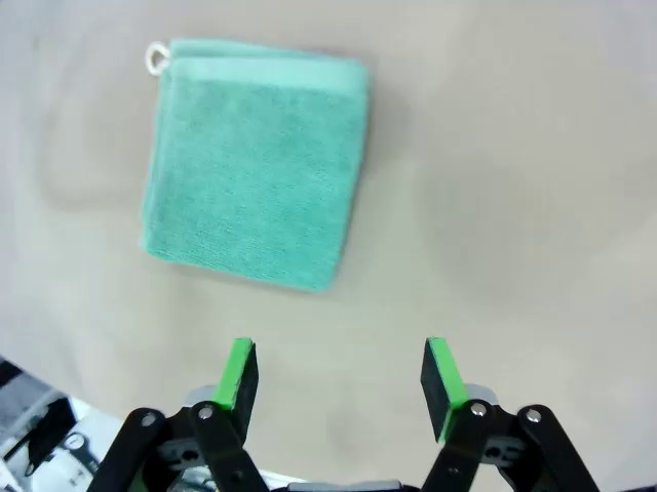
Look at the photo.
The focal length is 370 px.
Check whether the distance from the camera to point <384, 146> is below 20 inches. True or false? true
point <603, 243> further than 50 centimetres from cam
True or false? false
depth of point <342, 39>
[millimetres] 251 millimetres
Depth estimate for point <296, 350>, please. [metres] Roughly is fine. 0.34 metres
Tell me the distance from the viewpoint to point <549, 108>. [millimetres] 237 millimetres
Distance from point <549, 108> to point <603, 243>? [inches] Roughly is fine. 5 inches
